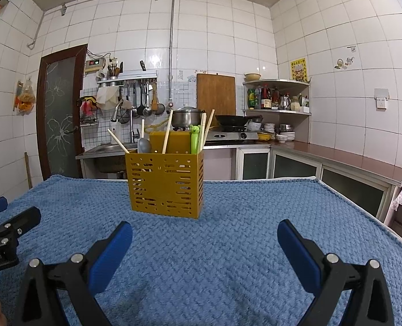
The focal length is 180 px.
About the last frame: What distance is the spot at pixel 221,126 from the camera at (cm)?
Looks like 156.9 cm.
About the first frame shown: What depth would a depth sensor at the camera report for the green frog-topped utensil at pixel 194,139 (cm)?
Somewhere near 37.6 cm.
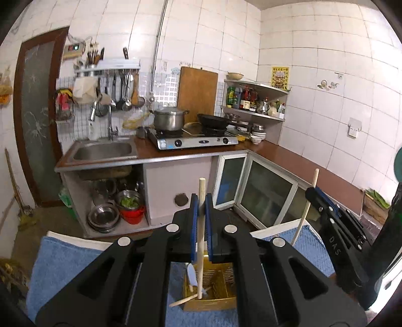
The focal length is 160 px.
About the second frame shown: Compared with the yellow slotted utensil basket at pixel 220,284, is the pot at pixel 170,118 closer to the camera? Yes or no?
no
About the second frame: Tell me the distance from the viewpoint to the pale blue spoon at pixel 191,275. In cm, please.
Roughly 22.2 cm.
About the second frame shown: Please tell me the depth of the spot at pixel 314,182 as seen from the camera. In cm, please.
Around 17.2 cm.
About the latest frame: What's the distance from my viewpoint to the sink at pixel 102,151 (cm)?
I'd say 97.5 cm.
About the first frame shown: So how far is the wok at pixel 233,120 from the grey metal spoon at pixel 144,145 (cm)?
Approximately 122.5 cm.
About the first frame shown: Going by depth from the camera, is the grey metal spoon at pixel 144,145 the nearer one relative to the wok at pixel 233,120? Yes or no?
yes
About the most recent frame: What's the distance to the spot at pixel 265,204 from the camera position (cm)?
126.7 cm or so.
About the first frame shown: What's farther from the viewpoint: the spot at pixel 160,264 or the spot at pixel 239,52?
Farther: the spot at pixel 239,52
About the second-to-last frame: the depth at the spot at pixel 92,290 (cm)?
Roughly 5.0 cm from the viewpoint.
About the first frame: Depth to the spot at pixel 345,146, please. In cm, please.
That's 118.3 cm.
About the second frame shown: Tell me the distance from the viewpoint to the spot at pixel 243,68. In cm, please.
I'd estimate 165.8 cm.
